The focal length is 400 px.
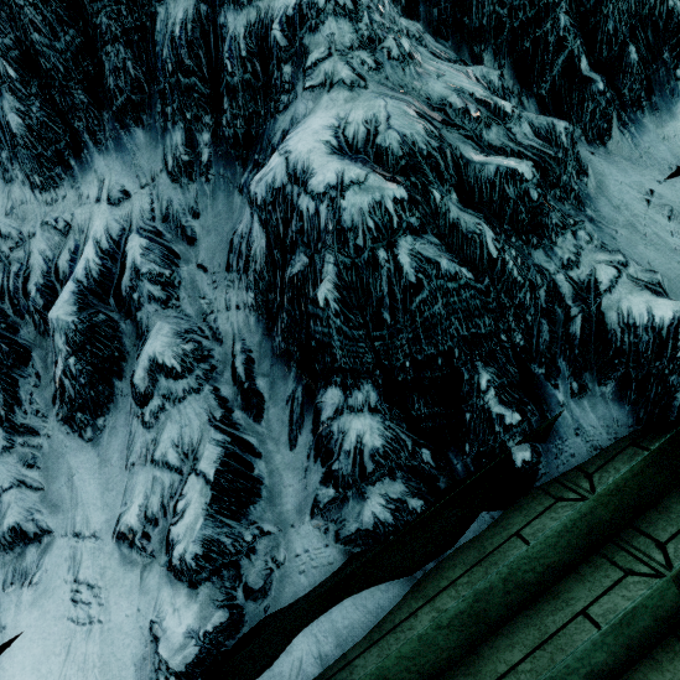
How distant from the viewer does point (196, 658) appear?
1014 mm

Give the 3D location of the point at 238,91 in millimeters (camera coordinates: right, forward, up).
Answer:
(-319, 1284, 778)

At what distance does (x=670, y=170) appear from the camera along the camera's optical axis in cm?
154

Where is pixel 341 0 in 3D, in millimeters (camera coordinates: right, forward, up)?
(3, 1141, 931)

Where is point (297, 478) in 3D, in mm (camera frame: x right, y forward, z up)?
(-128, 1182, -424)

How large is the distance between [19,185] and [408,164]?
1467 millimetres

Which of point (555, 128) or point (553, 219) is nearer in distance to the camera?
point (553, 219)

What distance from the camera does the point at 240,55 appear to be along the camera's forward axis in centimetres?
124

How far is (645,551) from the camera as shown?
99 cm

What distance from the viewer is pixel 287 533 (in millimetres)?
1143

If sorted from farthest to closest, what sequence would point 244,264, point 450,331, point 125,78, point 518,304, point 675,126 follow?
point 675,126
point 125,78
point 244,264
point 518,304
point 450,331

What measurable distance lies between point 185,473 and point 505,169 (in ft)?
4.16

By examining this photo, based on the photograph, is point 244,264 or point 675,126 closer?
point 244,264

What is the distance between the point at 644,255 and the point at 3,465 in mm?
2267

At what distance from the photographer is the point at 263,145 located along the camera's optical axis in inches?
50.6

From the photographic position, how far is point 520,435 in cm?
115

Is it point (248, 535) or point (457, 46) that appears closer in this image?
point (248, 535)

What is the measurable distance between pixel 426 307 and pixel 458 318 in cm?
11

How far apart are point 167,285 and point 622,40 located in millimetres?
1880

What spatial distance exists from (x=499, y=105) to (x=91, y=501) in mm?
1775

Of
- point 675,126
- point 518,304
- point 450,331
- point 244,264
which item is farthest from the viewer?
point 675,126

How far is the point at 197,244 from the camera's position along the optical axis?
1.41 m

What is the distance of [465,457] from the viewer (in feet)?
3.72
